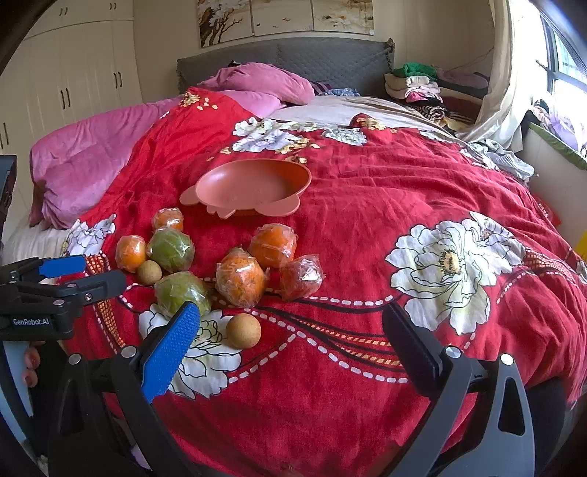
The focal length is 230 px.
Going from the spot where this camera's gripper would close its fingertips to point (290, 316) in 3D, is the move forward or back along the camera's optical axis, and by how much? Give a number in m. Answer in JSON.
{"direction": "forward", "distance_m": 0.031}

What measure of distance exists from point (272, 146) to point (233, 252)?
0.30m

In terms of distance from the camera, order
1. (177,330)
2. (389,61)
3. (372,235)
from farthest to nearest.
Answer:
(389,61) → (372,235) → (177,330)

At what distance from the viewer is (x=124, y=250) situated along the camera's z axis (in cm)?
18.9

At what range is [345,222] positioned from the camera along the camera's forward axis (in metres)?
0.23

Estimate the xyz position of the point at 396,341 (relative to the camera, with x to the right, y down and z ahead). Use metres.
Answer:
(0.047, 0.044, 0.086)

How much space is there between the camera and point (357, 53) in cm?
142.0

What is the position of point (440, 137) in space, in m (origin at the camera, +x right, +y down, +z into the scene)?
(0.421, -0.294, 0.482)

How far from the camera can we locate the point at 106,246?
233mm

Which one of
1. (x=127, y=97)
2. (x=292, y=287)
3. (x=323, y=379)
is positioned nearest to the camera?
(x=323, y=379)

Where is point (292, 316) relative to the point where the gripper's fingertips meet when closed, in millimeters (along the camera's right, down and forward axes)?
(0, 19, 31)

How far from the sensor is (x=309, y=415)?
11.0 centimetres

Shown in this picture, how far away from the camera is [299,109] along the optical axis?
0.89 m

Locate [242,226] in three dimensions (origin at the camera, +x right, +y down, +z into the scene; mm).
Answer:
(-53, -17, 244)

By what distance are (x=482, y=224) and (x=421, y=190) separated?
10.3 centimetres

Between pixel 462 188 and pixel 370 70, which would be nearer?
pixel 462 188

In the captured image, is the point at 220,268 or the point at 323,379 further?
the point at 220,268

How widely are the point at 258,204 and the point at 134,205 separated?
20.2 centimetres

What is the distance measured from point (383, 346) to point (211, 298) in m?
0.14

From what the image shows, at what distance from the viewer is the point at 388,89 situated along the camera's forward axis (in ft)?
4.95

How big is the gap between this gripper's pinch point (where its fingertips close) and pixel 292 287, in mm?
37

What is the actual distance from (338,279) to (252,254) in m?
0.08

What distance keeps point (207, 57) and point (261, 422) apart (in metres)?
2.54

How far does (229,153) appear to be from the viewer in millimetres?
404

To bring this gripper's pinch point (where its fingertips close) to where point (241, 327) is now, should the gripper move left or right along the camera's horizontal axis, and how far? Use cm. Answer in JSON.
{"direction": "left", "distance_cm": 3.5}

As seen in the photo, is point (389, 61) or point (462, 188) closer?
point (462, 188)

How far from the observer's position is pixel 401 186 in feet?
0.92
